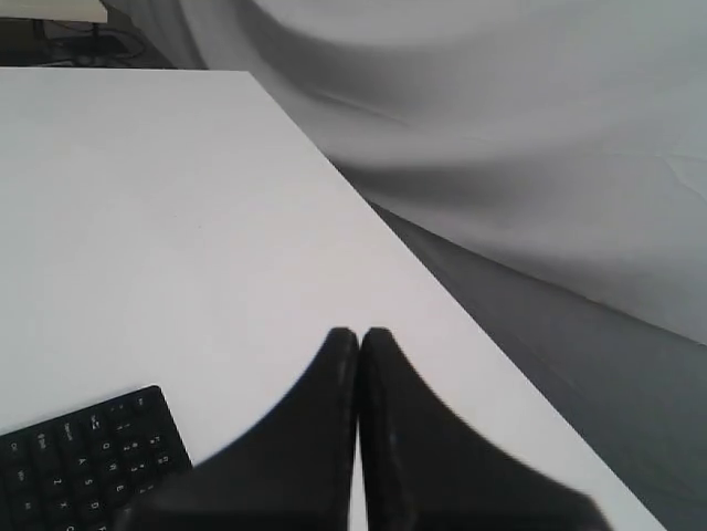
* **the spot at pixel (487, 447) camera depth (centimetres):** 7
* **the spot at pixel (217, 424) camera depth (centimetres):** 51
* **the spot at pixel (113, 312) camera depth (centimetres):** 57
* **the spot at pixel (175, 108) camera depth (centimetres):** 90
